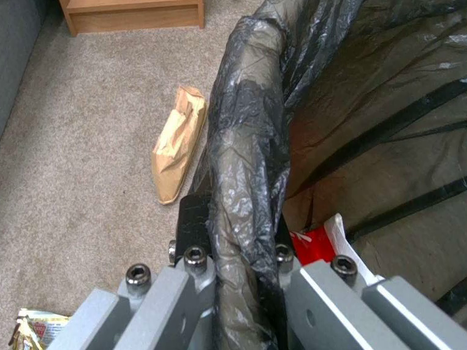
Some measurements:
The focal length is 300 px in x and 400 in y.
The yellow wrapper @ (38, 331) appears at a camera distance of 18 inches.
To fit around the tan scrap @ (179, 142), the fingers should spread 3 inches.
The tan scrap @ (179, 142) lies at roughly 22 inches from the camera.
